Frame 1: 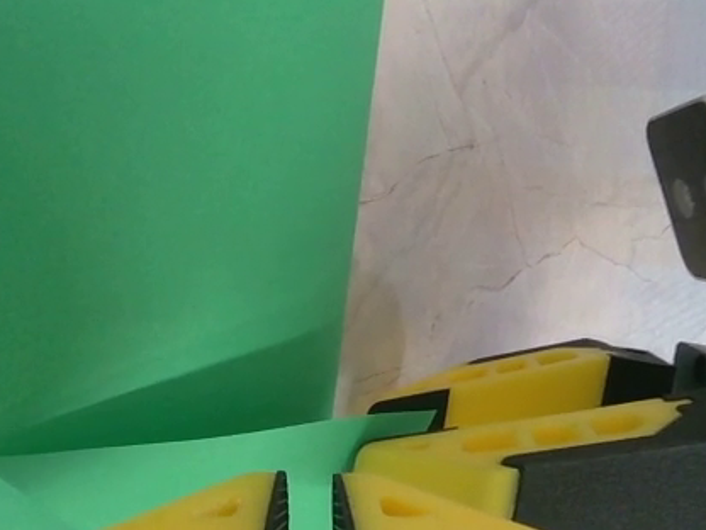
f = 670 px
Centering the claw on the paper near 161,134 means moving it 2.6 cm left and 3.9 cm up.
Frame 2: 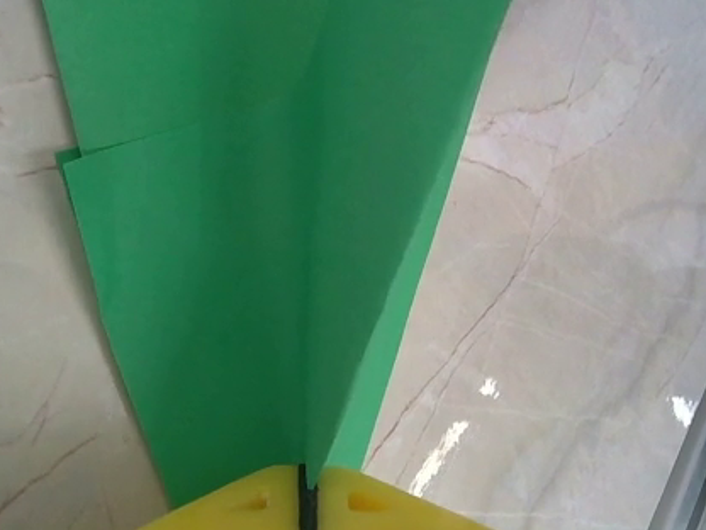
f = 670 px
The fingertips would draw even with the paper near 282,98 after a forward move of 4.0 cm.
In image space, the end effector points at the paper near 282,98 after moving up.
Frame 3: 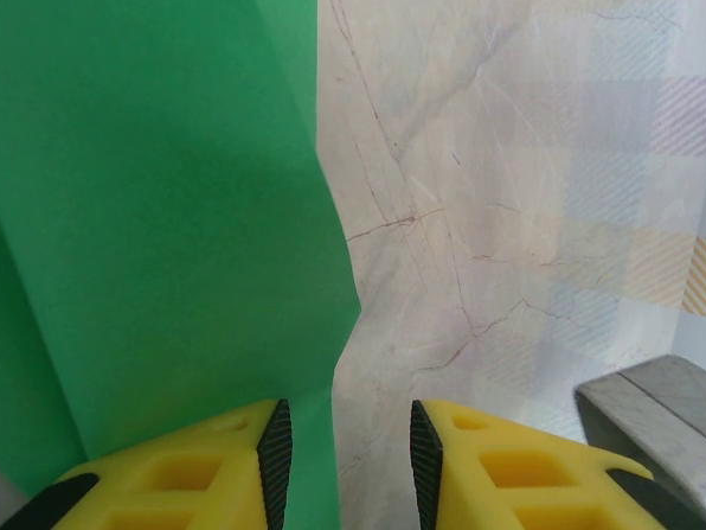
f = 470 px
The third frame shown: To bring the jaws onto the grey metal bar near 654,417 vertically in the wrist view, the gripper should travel 0.8 cm up.
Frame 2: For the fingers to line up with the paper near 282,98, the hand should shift 0.4 cm left.
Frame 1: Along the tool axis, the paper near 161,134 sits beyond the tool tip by 5.0 cm.
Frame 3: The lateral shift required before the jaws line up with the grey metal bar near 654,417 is 5.5 cm right.
